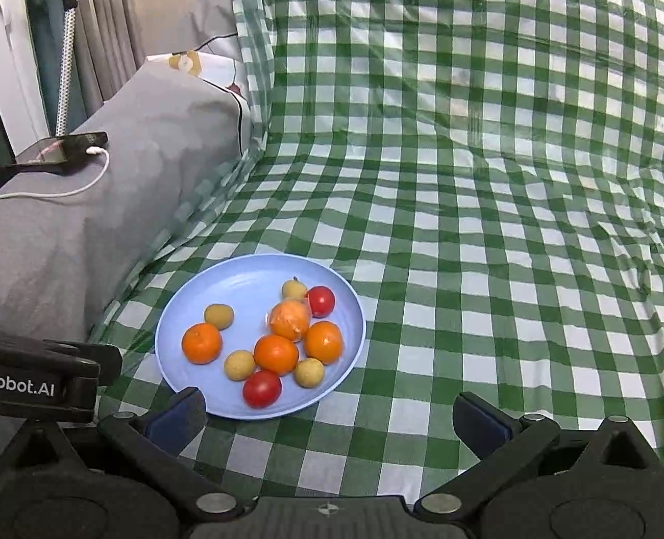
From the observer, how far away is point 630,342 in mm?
329

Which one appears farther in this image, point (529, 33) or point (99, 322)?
point (529, 33)

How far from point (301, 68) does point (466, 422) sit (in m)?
0.673

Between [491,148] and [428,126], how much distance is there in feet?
0.385

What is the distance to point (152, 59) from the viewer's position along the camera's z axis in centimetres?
58.1

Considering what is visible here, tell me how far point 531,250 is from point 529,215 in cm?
8.3

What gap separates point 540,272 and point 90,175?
0.533 m

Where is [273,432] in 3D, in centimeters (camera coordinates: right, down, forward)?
(-4.8, 13.2, 28.7)

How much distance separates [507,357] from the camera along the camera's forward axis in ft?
1.088

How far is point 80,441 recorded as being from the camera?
7.0 cm

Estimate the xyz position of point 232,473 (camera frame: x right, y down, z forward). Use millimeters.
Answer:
(-79, 160, 264)

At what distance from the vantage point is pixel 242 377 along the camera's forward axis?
31.3cm

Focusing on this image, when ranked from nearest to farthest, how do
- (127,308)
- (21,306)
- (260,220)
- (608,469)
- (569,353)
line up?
1. (608,469)
2. (21,306)
3. (569,353)
4. (127,308)
5. (260,220)

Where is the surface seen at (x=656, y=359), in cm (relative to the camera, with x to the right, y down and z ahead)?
(36.5, 9.0, 30.3)

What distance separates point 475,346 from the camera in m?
0.345

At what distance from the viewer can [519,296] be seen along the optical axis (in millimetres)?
395

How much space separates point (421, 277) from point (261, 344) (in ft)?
0.662

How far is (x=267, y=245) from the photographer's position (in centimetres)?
45.2

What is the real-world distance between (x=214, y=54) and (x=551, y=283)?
2.260ft

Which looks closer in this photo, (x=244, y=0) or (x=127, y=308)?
(x=127, y=308)

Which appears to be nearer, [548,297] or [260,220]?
[548,297]

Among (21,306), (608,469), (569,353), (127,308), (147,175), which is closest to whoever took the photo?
(608,469)

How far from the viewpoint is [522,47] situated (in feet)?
1.740
